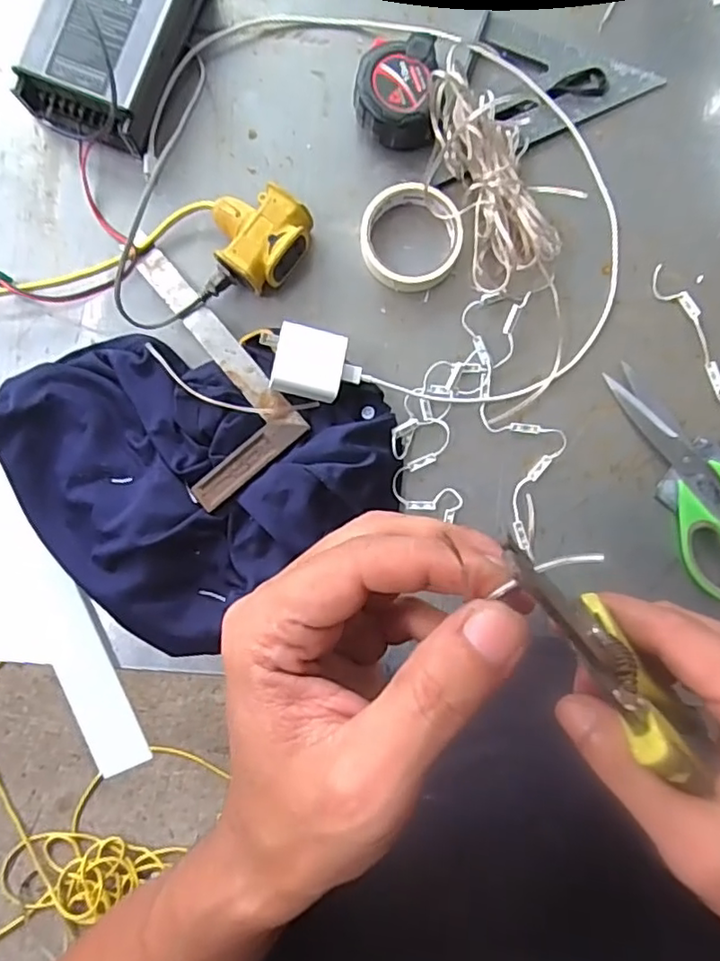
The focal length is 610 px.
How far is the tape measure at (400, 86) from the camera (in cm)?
54.7
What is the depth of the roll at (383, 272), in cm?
54.5
